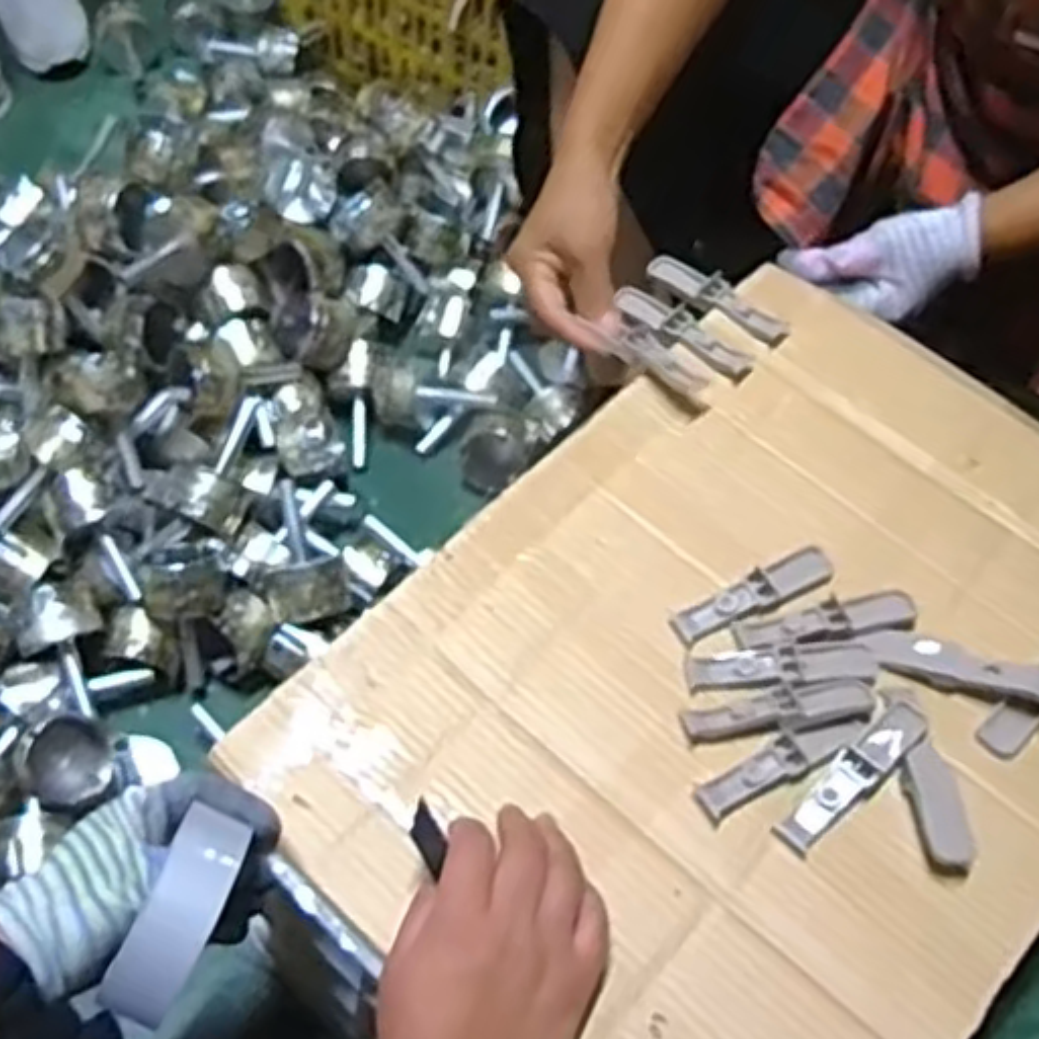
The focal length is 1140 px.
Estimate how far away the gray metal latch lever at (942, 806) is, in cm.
56.1
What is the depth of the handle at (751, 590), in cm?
62.2
